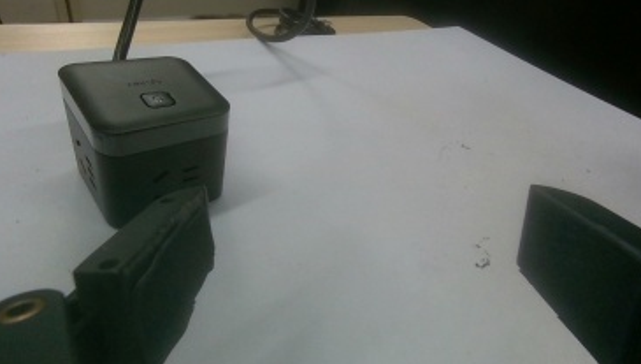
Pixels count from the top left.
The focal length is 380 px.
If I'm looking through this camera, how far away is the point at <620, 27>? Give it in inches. Approx. 24.5 in.
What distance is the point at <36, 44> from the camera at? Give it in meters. Approx. 0.327 m.
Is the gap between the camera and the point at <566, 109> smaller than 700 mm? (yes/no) Yes.
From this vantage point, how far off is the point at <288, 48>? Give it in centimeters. Approx. 38.8 cm.
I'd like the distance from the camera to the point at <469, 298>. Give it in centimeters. Approx. 19.8 cm.
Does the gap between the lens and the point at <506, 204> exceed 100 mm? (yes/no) Yes.
